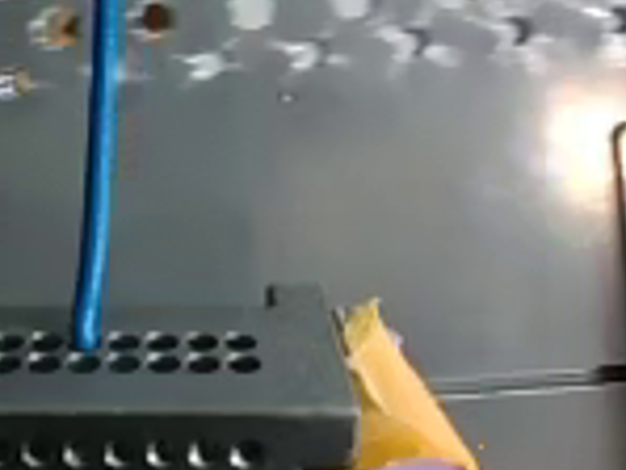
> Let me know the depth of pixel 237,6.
0.252 m from the camera.
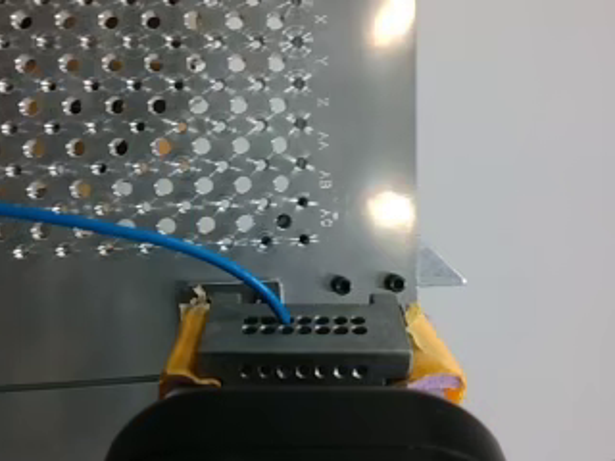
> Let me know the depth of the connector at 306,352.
0.109 m from the camera.
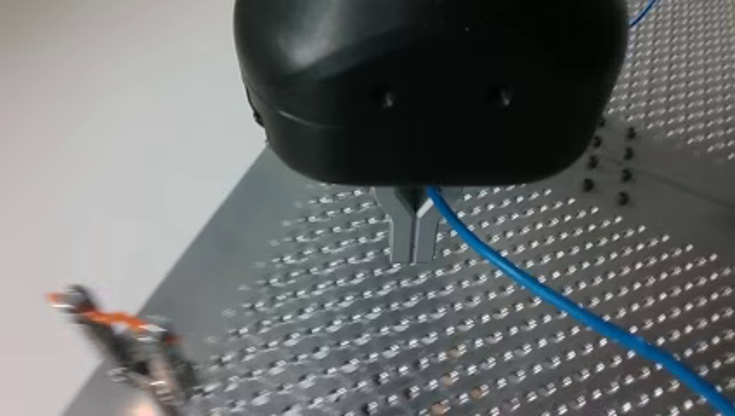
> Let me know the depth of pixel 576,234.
0.422 m from the camera.
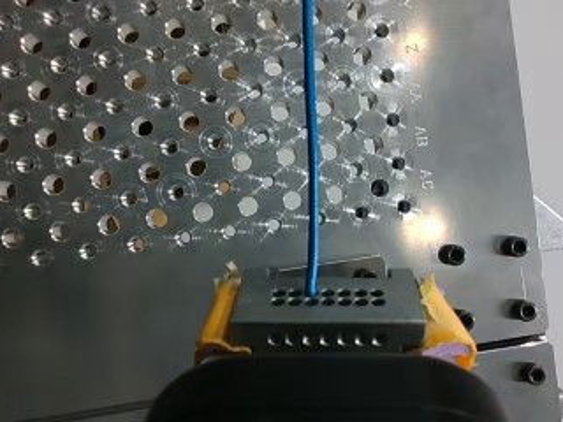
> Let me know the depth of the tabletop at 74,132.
0.234 m from the camera.
